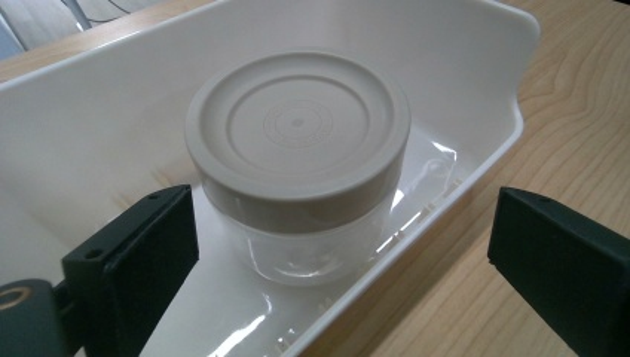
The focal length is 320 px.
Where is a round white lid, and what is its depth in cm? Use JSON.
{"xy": [297, 121], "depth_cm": 11.7}
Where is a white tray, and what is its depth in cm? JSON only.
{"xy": [92, 112], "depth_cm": 15.1}
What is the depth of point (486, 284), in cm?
16.4
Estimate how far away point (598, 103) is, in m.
0.24
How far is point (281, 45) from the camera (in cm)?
20.1
